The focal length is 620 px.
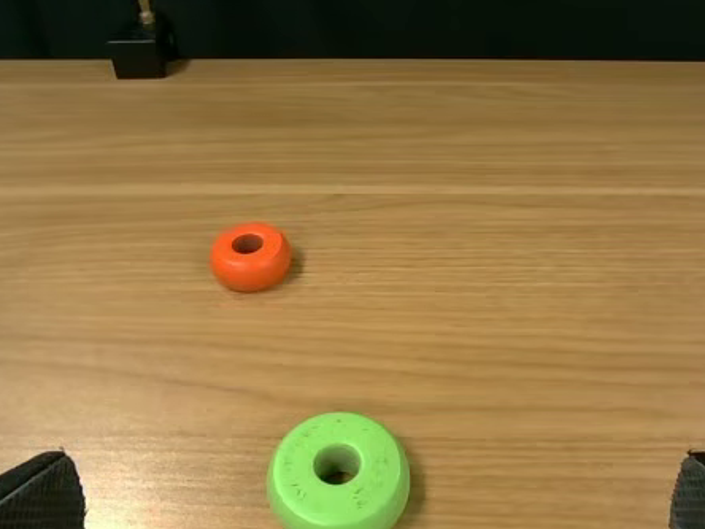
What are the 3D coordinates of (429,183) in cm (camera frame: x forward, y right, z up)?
(41.3, 5.2, 5.4)

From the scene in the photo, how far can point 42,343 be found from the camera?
0.310 m

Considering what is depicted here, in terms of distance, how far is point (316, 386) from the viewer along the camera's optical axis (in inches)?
11.13

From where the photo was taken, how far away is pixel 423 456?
25.2 cm

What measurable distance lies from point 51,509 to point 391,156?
37.9 centimetres

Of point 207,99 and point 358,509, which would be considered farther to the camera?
point 207,99

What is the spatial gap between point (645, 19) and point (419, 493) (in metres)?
0.600

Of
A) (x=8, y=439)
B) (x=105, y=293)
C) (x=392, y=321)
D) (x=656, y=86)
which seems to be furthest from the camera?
(x=656, y=86)

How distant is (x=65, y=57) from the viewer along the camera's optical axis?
2.366ft

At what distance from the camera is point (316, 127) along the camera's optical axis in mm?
480

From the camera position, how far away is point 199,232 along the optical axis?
378 millimetres

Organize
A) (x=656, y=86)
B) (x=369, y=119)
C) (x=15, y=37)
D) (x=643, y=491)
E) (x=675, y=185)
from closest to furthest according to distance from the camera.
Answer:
(x=643, y=491) < (x=675, y=185) < (x=369, y=119) < (x=656, y=86) < (x=15, y=37)

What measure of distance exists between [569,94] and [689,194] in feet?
0.526

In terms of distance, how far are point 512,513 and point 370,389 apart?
0.081 metres

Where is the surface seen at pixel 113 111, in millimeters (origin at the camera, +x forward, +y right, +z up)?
(513, -197, 126)

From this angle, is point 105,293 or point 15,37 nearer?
point 105,293

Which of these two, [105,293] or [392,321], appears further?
[105,293]

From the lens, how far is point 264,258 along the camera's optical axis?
326 millimetres

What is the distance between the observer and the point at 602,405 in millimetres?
268

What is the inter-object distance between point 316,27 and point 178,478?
564 millimetres

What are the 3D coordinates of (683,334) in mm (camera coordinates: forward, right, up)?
(299, 164, -35)

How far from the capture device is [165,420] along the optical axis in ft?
0.891

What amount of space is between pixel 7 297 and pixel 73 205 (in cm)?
8.9
